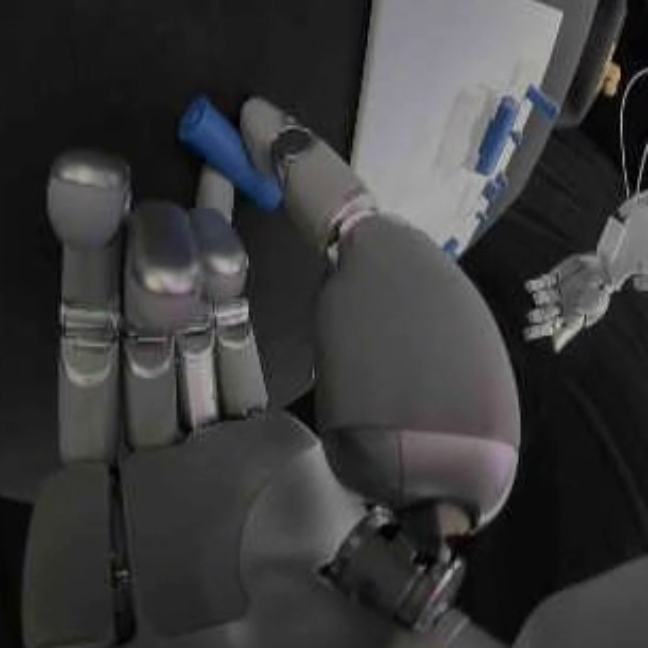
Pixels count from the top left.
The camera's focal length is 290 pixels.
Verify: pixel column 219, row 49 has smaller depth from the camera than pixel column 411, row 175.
Yes.
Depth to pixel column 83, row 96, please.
52 mm.
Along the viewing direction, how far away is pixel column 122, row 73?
56 mm.
